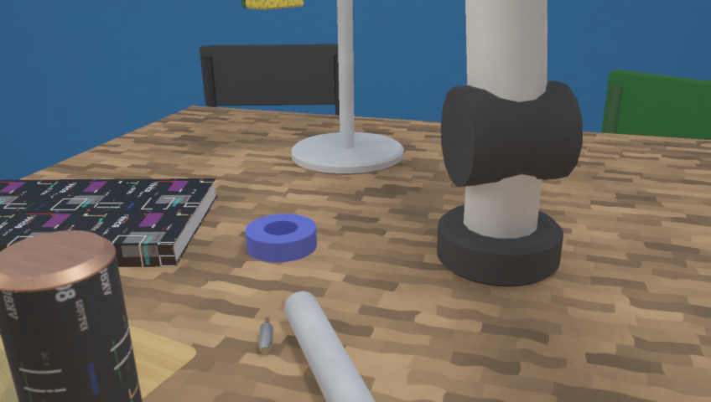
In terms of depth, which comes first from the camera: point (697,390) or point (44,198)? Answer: point (697,390)
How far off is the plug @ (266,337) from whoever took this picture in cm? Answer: about 42.4 cm
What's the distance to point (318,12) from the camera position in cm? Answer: about 277.0 cm
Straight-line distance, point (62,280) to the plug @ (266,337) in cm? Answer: about 19.0 cm
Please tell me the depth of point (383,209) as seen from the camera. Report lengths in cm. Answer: about 65.4 cm
